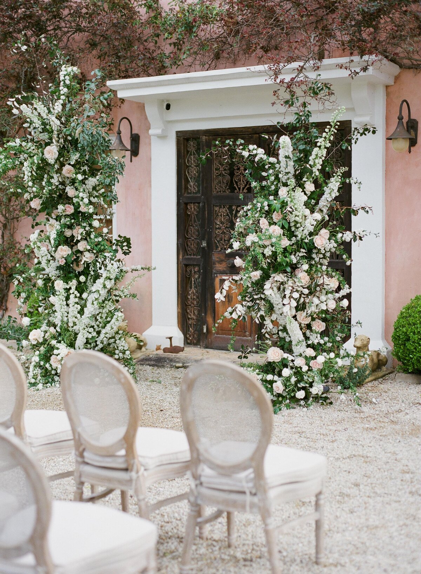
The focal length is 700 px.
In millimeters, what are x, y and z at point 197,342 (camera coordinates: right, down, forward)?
(-149, 628, 7895)

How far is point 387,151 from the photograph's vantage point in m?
6.69

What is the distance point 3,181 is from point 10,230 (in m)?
1.76

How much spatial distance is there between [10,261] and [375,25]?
5.22 meters

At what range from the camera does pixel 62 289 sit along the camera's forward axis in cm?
602

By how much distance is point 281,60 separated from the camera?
6.39 m

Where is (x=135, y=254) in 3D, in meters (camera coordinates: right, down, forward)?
(-0.88, -0.38, 8.16)

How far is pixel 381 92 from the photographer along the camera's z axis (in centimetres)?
659

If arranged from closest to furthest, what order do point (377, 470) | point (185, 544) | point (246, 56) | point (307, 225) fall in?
point (185, 544) < point (377, 470) < point (307, 225) < point (246, 56)

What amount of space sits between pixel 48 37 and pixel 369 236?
171 inches

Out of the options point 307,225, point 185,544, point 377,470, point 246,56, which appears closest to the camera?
point 185,544

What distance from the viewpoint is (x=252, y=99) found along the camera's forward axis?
715cm

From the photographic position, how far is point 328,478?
388 centimetres

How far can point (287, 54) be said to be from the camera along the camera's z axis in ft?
21.9

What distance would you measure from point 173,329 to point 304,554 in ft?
16.5

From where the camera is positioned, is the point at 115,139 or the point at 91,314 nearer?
the point at 91,314

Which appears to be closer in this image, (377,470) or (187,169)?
(377,470)

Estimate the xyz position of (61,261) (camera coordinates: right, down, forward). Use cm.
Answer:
(-130, -23, 605)

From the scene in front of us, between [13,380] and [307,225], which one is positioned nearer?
[13,380]

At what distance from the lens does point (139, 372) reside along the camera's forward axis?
6895 millimetres

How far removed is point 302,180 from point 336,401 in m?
1.79

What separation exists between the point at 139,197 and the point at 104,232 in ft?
6.25

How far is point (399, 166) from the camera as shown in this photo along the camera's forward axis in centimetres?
664
